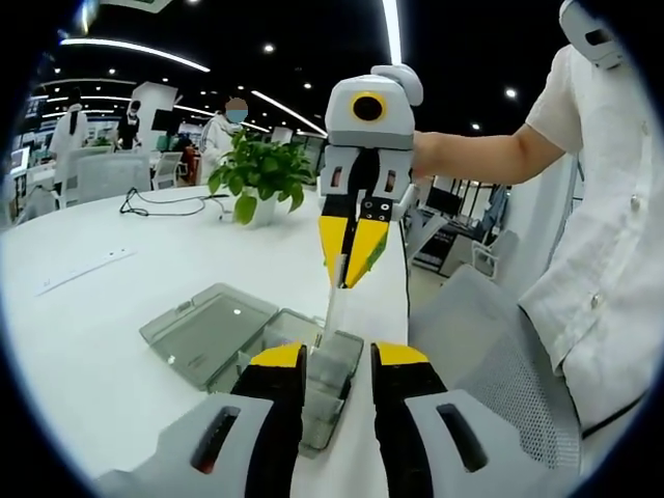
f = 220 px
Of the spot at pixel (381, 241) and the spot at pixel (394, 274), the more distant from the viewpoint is the spot at pixel (394, 274).
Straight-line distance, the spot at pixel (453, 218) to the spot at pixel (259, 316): 3516 millimetres.
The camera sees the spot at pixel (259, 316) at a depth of 274 millimetres.
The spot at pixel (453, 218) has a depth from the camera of 3127 millimetres.
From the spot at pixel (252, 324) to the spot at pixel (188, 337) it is 89 millimetres.
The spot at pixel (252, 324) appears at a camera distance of 258 millimetres.
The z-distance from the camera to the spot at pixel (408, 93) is 148 millimetres.
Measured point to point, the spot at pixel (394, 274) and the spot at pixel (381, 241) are 500 millimetres apart.
